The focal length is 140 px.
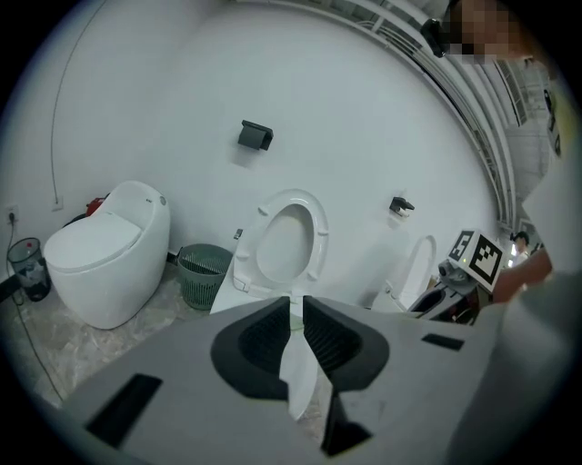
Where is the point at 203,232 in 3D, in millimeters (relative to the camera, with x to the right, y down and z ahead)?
(-639, 9, 864)

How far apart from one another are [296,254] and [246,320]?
522 millimetres

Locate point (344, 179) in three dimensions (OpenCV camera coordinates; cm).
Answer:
(33.5, -34.5, 85.6)

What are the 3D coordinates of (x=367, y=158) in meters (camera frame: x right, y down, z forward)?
(0.513, -0.506, 0.825)

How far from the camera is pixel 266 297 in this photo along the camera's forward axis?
50.9 centimetres

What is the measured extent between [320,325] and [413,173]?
1362 millimetres

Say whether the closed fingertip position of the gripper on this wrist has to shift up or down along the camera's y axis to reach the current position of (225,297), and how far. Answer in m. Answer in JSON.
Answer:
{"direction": "down", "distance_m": 0.188}

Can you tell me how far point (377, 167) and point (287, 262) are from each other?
2.964ft

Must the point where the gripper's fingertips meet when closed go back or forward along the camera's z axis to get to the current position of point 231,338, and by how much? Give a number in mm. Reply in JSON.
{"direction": "back", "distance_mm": 59}

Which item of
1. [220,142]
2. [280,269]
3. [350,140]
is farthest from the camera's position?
[350,140]

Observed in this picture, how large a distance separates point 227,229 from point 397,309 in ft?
4.255

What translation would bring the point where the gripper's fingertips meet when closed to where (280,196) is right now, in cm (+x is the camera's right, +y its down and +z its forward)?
(-6.1, -18.7, 41.2)

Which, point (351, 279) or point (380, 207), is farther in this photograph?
point (351, 279)

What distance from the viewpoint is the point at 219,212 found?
33.09 inches

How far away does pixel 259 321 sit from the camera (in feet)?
0.222

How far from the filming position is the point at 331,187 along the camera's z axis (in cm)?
86.5

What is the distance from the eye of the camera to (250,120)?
2.272ft

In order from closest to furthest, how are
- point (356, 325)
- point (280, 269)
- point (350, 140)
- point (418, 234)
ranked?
1. point (356, 325)
2. point (280, 269)
3. point (350, 140)
4. point (418, 234)

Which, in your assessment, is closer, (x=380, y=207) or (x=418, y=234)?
(x=380, y=207)

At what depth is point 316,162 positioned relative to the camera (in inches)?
31.85

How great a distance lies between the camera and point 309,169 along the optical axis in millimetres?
819

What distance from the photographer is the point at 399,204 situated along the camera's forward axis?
0.872m

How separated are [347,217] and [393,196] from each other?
427 millimetres

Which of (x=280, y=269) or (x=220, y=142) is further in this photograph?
(x=220, y=142)

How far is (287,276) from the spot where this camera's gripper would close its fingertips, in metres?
0.471

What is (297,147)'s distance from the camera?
2.537 feet

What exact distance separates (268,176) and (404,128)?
44.98 inches
